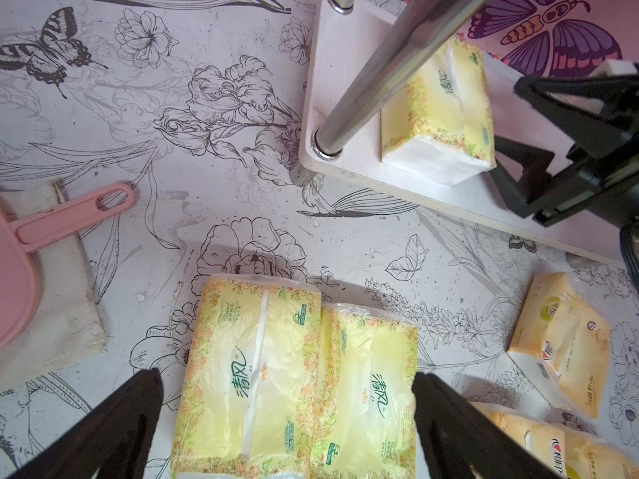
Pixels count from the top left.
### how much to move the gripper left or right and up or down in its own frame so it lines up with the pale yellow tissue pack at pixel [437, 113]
right by 11.7 cm / up by 7.2 cm

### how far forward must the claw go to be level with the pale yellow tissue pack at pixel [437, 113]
about 16.6 cm

